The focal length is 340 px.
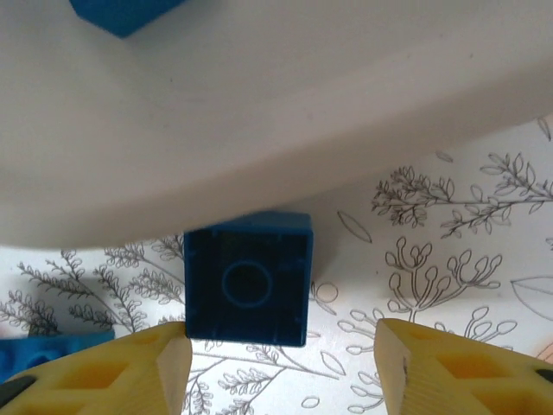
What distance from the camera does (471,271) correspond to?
0.339ft

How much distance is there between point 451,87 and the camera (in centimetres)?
8.9

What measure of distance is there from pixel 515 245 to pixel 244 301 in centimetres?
8.3

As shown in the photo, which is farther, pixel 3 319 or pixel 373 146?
pixel 3 319

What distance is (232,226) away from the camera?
83 mm

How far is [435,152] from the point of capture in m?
0.097

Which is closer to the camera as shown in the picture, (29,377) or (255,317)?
(29,377)

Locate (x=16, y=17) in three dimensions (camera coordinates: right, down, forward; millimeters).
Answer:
(-73, -53, 93)

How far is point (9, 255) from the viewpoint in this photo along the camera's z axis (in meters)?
0.112

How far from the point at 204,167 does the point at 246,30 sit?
0.039 metres

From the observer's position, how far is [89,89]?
0.099 meters

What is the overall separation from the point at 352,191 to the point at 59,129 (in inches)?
3.54

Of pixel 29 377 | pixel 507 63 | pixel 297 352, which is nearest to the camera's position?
pixel 29 377

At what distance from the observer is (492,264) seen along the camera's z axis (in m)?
0.103

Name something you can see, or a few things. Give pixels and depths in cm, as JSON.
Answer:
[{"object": "upturned blue brick", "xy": [247, 278], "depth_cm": 9.0}]

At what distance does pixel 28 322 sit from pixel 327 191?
113mm

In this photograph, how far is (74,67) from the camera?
0.321 ft

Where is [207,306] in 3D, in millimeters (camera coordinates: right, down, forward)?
(-19, 27, 90)
